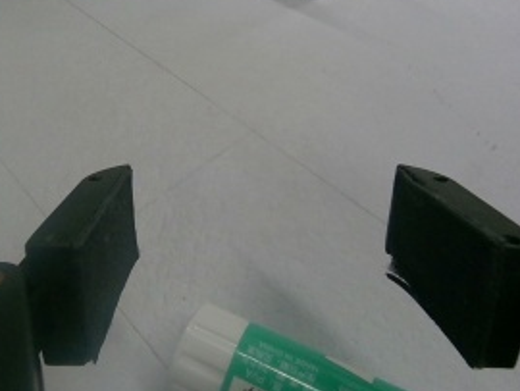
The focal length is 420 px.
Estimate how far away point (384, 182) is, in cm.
17.8
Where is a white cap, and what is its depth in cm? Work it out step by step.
Position in the image: (214, 330)
Opposite edges: (180, 345), (228, 364)
Size in the image = √((228 − 180)² + (364 − 345)²) = 52 px
Actual size ≈ 1.4 cm
Distance from the camera = focal length × actual size / size in the image = 420 × 1.4 / 52 = 11.3 cm
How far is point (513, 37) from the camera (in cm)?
24.8
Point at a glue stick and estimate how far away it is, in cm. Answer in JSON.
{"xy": [237, 364], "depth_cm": 10.6}
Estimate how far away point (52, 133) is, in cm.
19.4
